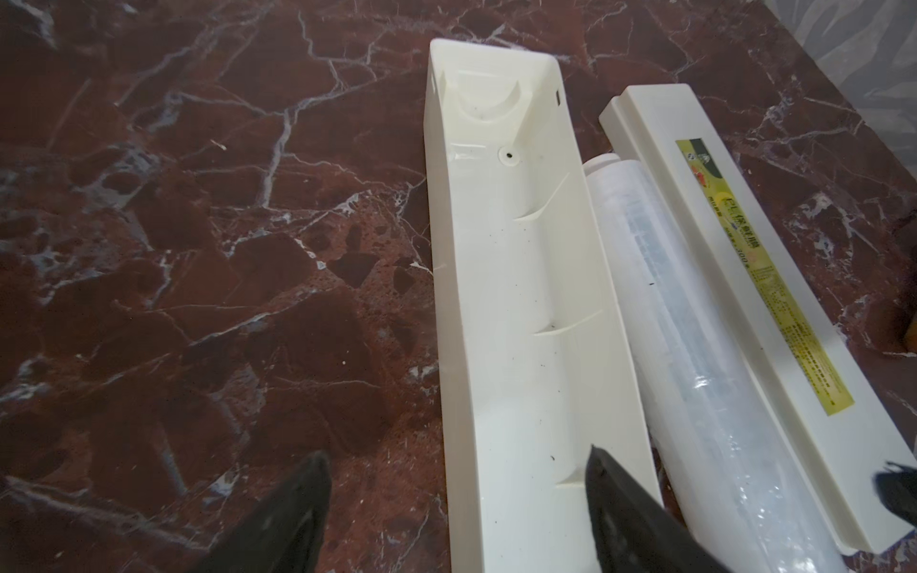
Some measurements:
To aim at the plastic wrap roll, where should the TCP go, across and up or down?
A: right 15.1 cm; down 8.2 cm B: left 15.1 cm; up 8.2 cm C: left 15.1 cm; down 8.2 cm D: right 15.1 cm; up 8.2 cm
-> A
Is the yellow-green label on the gripper's right or left side?
A: left B: right
-> B
